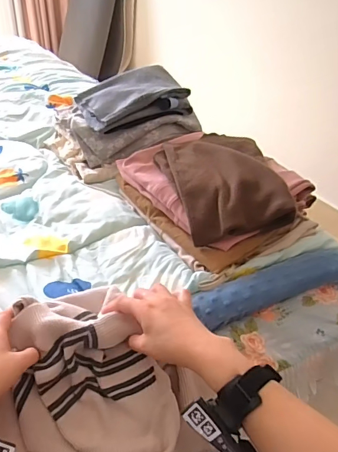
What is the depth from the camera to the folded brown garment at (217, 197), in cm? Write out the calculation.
Opposite edges: (204, 134), (249, 234)
True size parallel to the image plane: about 19.9 cm
Size in pixels = sqrt((249 - 204)^2 + (234 - 134)^2) = 110 px
Focal length: about 400 px
Depth = focal length * true size / size in pixels = 400 * 19.9 / 110 = 72.4 cm
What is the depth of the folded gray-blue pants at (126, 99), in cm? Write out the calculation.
Opposite edges: (82, 115), (189, 89)
True size parallel to the image plane: about 25.7 cm
Size in pixels = sqrt((189 - 82)^2 + (115 - 89)^2) = 110 px
Depth = focal length * true size / size in pixels = 400 * 25.7 / 110 = 93.5 cm
